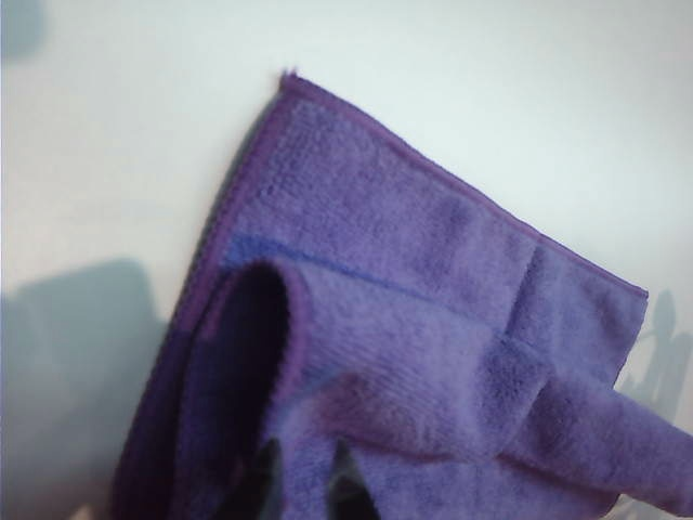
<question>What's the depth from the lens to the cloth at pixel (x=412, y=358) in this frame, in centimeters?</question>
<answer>16.1 centimeters.</answer>
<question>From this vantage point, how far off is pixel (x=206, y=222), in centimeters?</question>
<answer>Roughly 12.8 centimeters.</answer>
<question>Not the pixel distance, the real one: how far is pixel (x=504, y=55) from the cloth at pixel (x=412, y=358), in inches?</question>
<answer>That's roughly 4.9 inches.</answer>
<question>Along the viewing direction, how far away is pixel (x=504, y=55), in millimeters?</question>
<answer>It's roughly 195 millimeters from the lens.</answer>
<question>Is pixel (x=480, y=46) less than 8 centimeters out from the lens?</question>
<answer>Nope.</answer>
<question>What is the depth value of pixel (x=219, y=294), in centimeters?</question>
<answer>I'd say 13.1 centimeters.</answer>
